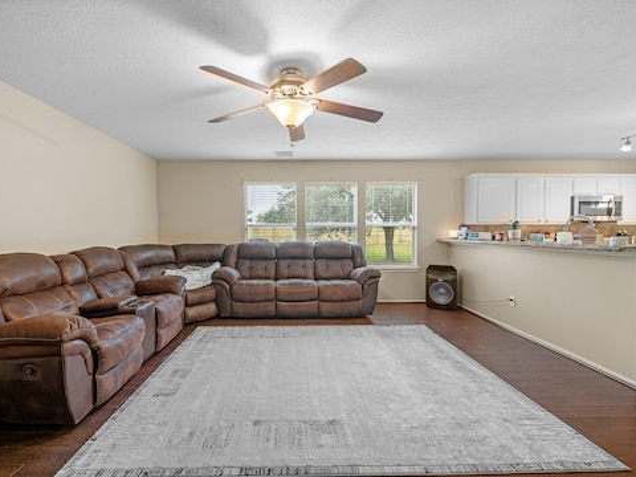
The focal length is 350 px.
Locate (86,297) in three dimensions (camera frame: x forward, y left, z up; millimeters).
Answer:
(3118, 2174, -555)

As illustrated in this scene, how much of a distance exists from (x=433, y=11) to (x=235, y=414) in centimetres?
271

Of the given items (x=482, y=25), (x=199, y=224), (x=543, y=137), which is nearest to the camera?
(x=482, y=25)

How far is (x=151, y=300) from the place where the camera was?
11.2 ft

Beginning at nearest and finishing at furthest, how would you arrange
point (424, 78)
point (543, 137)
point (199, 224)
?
point (424, 78) → point (543, 137) → point (199, 224)

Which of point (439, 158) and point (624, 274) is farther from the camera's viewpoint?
point (439, 158)

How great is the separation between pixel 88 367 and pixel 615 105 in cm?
503

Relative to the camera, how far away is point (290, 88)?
2.49 m

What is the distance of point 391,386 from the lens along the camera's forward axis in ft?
8.99

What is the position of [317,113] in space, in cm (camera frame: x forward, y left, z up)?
(359, 2, 129)

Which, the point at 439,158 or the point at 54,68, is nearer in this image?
the point at 54,68

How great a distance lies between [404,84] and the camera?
114 inches

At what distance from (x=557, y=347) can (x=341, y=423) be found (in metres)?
2.67

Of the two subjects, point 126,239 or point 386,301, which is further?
point 386,301

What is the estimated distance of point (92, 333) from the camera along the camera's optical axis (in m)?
2.21

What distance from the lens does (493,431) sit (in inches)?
85.2

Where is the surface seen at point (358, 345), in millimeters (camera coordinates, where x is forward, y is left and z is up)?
(3707, -416, -1136)

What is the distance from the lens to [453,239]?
599 cm

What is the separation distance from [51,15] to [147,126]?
83.4 inches

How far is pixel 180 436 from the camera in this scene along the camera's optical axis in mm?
2012

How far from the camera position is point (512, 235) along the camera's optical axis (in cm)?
556

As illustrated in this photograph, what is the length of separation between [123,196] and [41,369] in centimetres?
328

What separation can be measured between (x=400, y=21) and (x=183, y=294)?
357 cm
